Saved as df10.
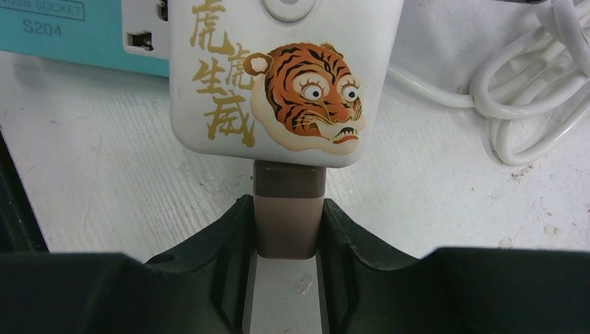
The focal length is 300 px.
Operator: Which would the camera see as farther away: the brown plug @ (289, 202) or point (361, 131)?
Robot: the brown plug @ (289, 202)
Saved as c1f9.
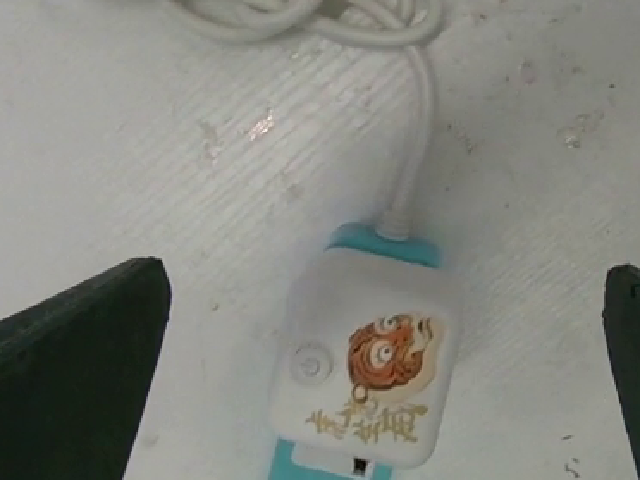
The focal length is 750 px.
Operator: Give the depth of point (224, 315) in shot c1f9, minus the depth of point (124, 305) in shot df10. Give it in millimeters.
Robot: 300 millimetres
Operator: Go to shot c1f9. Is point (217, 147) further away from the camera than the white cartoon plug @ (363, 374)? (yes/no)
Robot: yes
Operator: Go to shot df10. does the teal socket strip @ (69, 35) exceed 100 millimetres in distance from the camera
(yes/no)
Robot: yes
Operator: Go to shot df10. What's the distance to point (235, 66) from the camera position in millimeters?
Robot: roughly 89 millimetres
